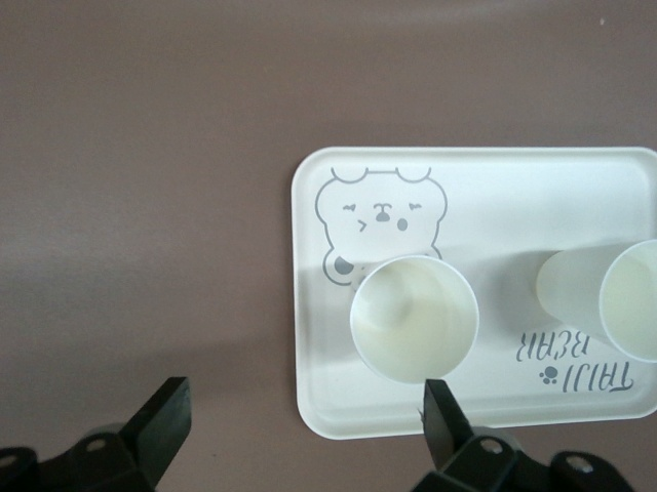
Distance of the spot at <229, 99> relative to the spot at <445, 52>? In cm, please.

17.2 cm

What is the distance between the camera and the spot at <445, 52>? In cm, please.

31.1 cm

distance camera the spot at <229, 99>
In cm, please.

29.8 cm

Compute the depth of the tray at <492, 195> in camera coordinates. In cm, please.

31.6 cm

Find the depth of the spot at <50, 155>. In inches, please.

11.4 in

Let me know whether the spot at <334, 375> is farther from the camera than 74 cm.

no

